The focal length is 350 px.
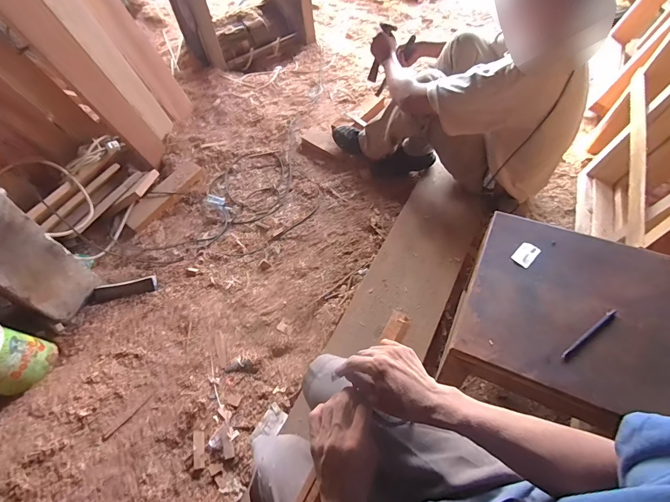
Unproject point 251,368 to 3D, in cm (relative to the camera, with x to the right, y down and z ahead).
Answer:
(-26.3, 36.9, 110.9)

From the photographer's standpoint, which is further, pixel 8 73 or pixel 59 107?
pixel 59 107

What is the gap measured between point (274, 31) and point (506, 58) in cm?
162.0

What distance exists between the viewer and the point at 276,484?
20.77 inches

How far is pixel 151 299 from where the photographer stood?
4.026 feet

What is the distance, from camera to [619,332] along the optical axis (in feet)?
2.003

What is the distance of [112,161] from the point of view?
141.4 cm

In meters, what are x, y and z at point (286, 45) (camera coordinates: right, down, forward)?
(-0.301, -1.287, 2.202)

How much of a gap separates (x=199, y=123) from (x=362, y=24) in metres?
1.398

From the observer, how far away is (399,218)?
53.98 inches

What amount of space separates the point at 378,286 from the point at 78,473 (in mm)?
981

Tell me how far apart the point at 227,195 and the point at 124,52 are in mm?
656

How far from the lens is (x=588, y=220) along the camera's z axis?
1297mm

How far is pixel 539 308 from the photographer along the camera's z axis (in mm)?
661

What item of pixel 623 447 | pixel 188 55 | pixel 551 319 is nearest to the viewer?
pixel 623 447

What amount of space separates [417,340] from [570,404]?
509 millimetres

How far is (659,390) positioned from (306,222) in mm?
1125

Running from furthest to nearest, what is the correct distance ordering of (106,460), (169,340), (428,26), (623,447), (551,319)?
(428,26) → (169,340) → (106,460) → (551,319) → (623,447)

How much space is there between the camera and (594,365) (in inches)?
23.11

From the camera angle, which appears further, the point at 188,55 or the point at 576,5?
the point at 188,55

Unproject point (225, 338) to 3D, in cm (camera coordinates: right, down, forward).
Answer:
(-36.2, 28.7, 116.1)

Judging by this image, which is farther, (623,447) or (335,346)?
(335,346)

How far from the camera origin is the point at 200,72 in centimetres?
193.0
